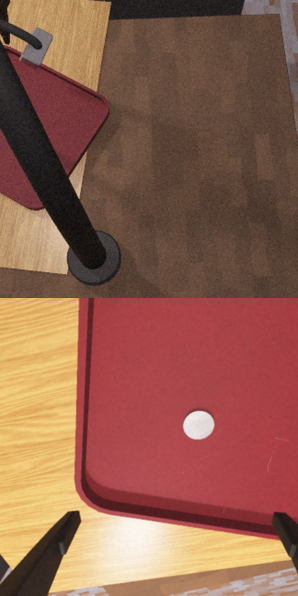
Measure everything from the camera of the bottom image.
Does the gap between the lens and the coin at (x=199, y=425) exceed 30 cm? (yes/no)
No
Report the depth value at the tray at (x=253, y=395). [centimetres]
Estimated at 19.0 cm.
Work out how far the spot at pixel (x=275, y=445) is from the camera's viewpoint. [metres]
0.209 m.
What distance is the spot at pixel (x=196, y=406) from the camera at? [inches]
The camera is 7.8 in from the spot at pixel (x=196, y=406).
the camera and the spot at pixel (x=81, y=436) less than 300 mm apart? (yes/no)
Yes
